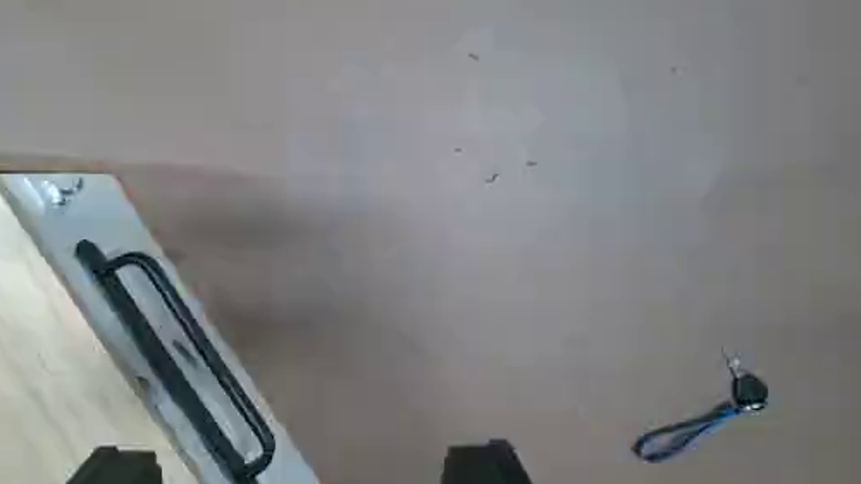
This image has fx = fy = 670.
- Sanity check: how long is the black metal bar handle at (243, 471) really?
A) 0.166 m
B) 0.270 m
- A
- how wide is the black metal bar handle at (243, 471), more than 0.071 m?
A) Yes
B) No
- B
